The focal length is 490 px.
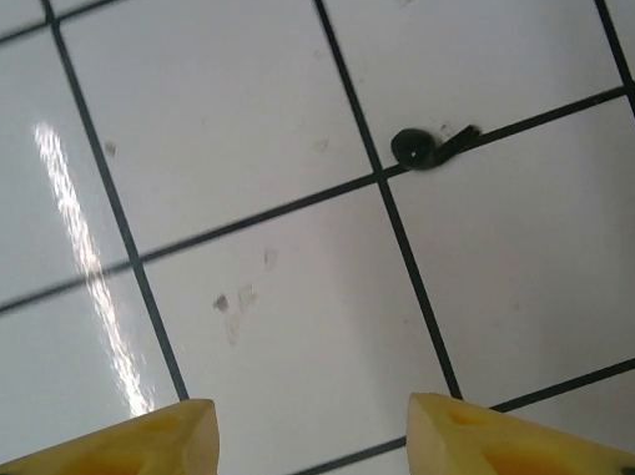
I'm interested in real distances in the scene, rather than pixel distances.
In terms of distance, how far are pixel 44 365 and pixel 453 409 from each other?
171 mm

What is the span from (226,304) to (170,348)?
28 millimetres

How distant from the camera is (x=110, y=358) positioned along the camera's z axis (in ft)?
0.62

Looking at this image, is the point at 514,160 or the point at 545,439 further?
the point at 514,160

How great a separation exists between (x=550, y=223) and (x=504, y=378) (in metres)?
0.06

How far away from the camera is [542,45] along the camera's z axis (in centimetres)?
18.9

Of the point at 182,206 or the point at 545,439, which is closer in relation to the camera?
the point at 545,439

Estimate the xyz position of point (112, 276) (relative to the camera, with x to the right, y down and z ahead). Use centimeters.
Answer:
(-8.0, 1.5, 18.9)

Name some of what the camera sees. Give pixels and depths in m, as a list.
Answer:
- black earbud [424, 147]: 0.187 m
- tiled table [275, 97]: 0.188 m

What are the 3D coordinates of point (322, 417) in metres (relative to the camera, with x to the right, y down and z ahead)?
(0.002, 0.069, 0.190)

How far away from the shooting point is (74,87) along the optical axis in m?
0.19

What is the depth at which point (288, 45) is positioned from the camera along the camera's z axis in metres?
0.19

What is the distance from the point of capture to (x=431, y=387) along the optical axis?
190 millimetres

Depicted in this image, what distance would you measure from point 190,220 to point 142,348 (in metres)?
0.05

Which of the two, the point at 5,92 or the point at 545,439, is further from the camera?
the point at 5,92

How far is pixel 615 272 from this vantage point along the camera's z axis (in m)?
0.19

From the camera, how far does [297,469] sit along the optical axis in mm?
190

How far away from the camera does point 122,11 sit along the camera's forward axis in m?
0.19
